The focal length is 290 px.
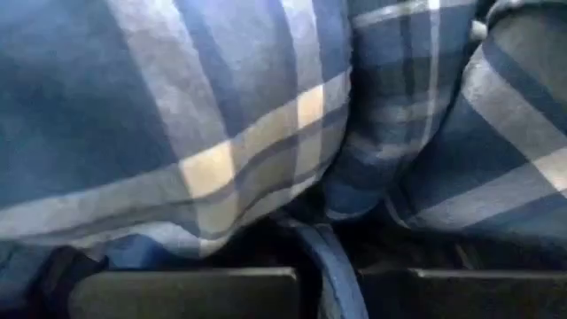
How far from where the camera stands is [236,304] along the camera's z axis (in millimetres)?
35

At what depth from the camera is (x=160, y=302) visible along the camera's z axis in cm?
3.5
